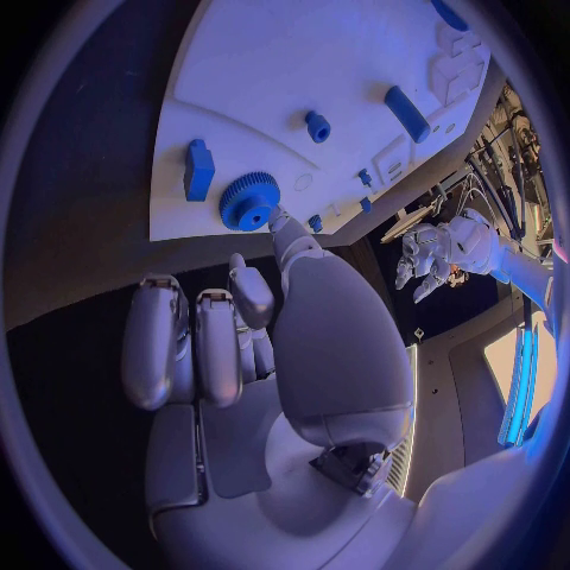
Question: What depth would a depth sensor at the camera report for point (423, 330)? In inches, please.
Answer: 86.3 inches

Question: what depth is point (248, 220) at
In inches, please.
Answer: 5.2 inches

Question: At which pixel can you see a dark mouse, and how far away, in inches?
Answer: not visible

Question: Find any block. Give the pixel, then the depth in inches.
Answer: (198, 170), 2.6 inches

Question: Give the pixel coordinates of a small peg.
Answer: (316, 125)

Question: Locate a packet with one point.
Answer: not found

